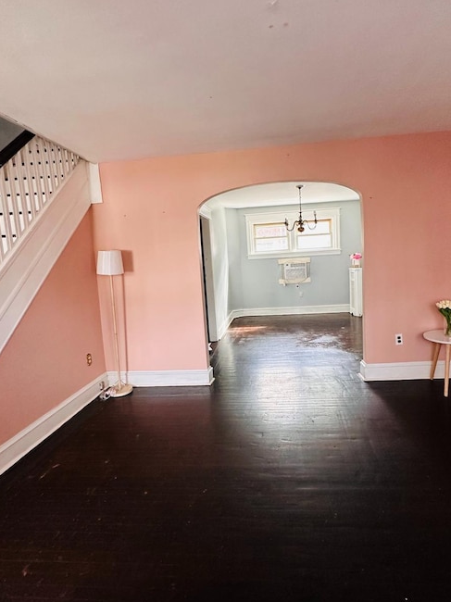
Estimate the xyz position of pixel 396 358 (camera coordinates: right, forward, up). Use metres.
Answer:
(1.76, 3.18, -0.59)

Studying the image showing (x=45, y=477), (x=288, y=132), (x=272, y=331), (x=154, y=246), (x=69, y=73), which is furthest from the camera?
(x=272, y=331)

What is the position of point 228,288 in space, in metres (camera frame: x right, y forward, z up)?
(0.08, 6.61, 0.27)

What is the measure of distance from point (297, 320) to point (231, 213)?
8.59 ft

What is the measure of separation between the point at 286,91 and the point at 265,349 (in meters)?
3.32

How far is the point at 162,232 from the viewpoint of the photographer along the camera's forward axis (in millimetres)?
3361

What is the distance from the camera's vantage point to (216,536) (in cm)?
163

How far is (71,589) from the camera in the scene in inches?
57.2

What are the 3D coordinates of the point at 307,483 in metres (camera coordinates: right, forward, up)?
(0.50, 1.91, -1.09)

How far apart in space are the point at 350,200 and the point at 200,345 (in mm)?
4724

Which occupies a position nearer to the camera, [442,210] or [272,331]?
[442,210]

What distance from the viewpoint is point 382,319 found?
314cm

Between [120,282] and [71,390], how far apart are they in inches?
45.6

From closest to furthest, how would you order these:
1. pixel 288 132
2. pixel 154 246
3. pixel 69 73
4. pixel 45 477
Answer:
pixel 69 73 < pixel 45 477 < pixel 288 132 < pixel 154 246

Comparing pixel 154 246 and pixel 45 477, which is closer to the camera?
pixel 45 477

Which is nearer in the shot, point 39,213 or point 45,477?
point 45,477

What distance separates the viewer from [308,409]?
9.06 ft

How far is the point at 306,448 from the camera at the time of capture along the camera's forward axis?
2.24m

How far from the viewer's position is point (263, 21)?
136cm

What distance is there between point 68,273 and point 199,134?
1.74m

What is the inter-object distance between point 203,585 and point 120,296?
2670 mm

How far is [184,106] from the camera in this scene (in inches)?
84.5

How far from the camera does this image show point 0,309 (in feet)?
7.63
